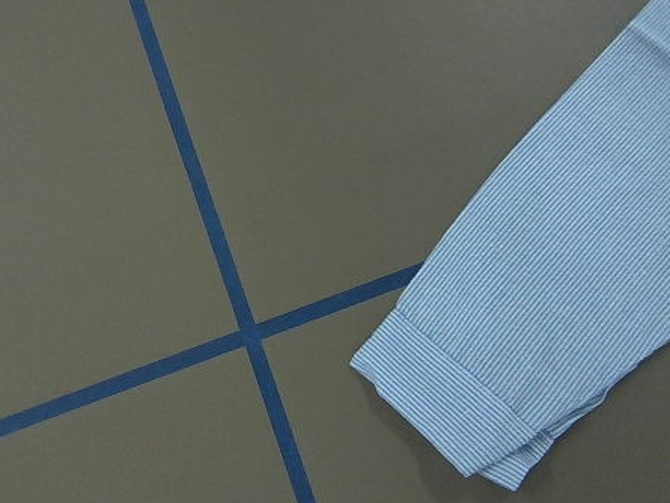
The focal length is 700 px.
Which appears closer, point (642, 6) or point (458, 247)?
point (458, 247)

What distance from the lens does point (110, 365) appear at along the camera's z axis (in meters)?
0.417

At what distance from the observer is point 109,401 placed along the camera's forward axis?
413mm

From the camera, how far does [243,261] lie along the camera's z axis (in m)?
0.428

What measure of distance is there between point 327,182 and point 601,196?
0.168 m

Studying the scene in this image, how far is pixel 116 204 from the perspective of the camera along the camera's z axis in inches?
17.18

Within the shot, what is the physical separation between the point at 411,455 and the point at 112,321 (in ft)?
0.635

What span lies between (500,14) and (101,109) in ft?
0.882

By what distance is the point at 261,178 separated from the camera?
17.26 inches

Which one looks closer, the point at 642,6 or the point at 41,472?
the point at 41,472

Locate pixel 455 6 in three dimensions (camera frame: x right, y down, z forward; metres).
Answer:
(0.080, -0.162, 0.459)

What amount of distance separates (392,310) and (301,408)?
78 millimetres

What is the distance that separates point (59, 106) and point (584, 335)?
0.358 metres

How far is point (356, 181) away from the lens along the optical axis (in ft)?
1.435

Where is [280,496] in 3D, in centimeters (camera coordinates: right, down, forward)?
(-3.1, 13.8, 40.2)

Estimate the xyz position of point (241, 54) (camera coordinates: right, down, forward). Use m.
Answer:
(-0.062, -0.130, 0.455)

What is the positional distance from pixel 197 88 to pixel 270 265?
0.419 feet

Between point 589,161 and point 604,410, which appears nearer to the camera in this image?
point 604,410

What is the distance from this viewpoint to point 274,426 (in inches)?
16.12

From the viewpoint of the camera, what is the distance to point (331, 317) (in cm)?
42.2

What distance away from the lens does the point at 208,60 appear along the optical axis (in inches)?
17.88
